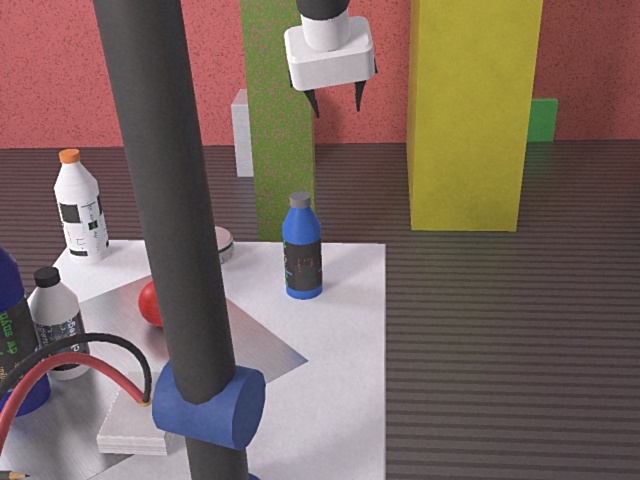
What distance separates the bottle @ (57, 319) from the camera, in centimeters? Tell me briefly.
It's about 91.2 centimeters away.
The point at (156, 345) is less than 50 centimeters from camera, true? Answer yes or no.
No.
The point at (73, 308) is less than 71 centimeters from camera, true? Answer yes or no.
No.
